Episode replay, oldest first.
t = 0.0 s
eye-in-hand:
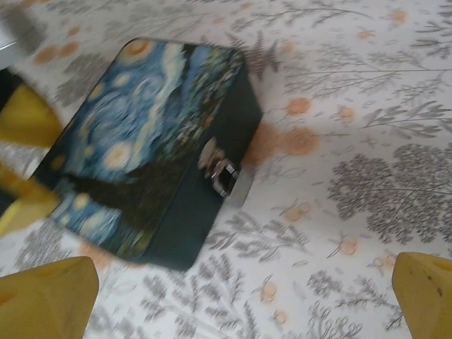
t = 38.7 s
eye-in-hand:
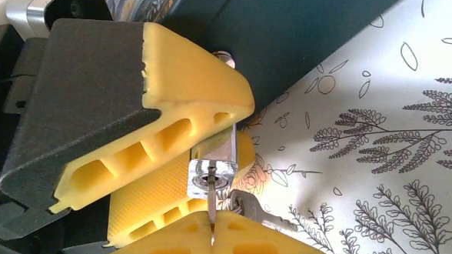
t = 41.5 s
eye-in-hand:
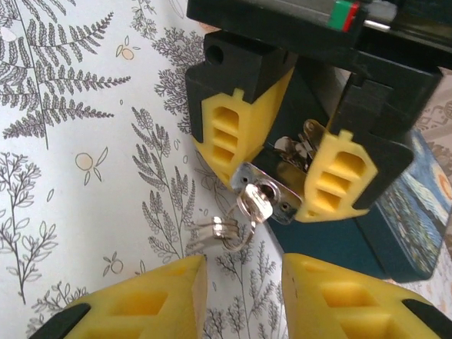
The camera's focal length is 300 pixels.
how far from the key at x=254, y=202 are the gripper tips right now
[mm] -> 34 mm
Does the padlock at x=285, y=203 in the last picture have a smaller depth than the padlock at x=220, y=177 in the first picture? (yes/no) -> Yes
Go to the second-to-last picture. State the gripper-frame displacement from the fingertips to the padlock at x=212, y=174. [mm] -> Right 0 mm, then up 11 mm, then forward 12 mm
